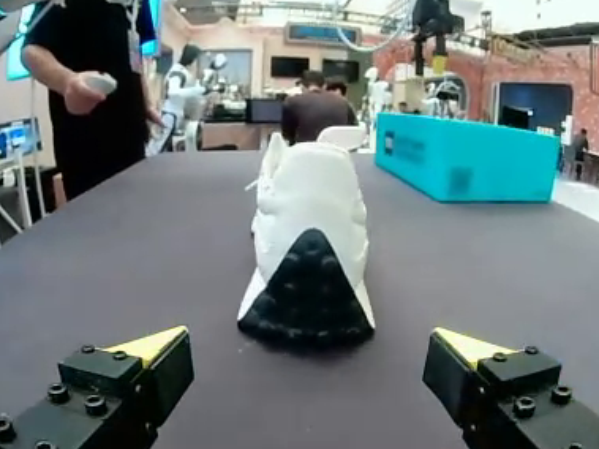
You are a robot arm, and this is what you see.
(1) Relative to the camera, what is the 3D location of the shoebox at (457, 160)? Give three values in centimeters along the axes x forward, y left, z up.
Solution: 51.8, -24.6, 8.9
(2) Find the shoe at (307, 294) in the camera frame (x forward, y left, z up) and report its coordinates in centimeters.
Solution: 18.3, 0.2, -4.6
